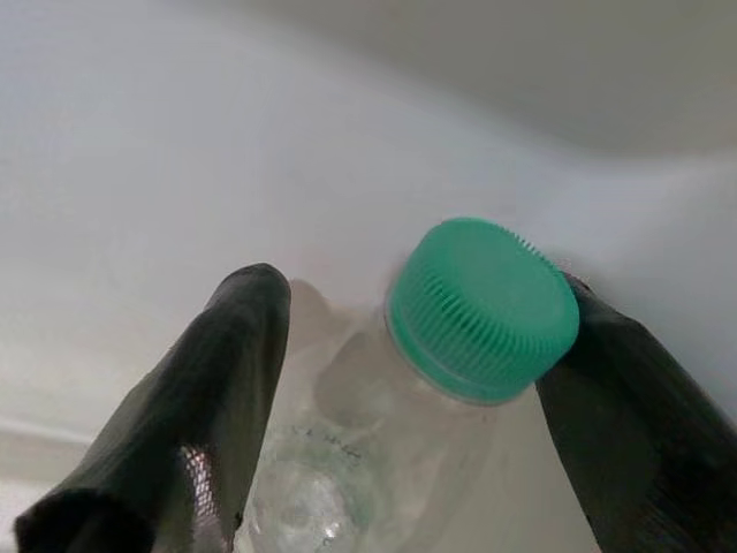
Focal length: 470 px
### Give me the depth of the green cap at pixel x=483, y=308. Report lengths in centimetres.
7.0

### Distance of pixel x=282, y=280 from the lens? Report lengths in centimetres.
8.6

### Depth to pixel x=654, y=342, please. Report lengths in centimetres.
7.0

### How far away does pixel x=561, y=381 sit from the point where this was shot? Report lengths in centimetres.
8.4

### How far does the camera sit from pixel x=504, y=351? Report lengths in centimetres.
7.0

